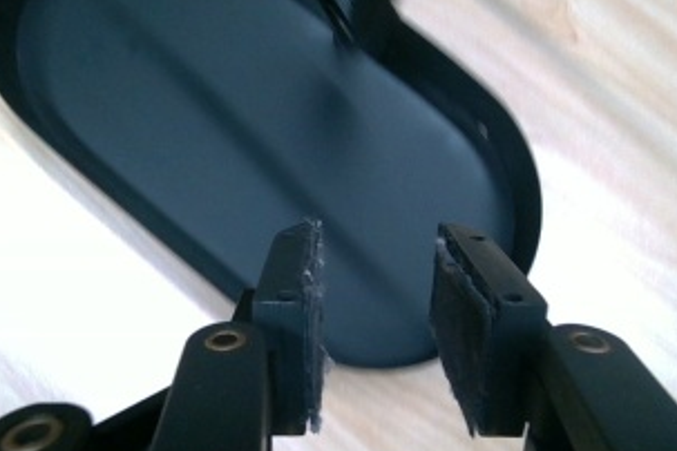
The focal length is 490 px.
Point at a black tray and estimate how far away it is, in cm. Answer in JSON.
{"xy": [246, 130], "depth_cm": 25.0}
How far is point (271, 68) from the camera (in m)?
0.255
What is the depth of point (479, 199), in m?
0.252
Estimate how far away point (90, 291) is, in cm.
23.8
